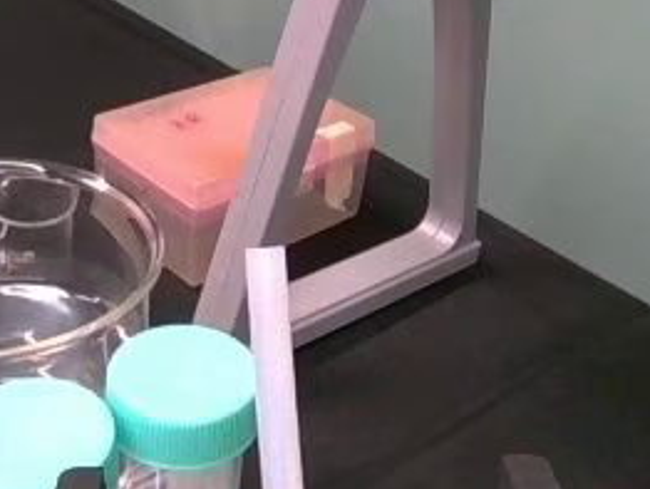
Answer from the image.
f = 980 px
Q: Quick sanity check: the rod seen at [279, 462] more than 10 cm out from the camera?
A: yes
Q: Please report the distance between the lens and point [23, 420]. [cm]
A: around 19.6 cm
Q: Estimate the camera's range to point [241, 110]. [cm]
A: around 48.2 cm
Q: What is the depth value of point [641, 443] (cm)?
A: around 39.7 cm
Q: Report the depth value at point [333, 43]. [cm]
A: around 34.2 cm
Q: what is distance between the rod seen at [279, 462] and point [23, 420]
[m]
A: around 0.060 m
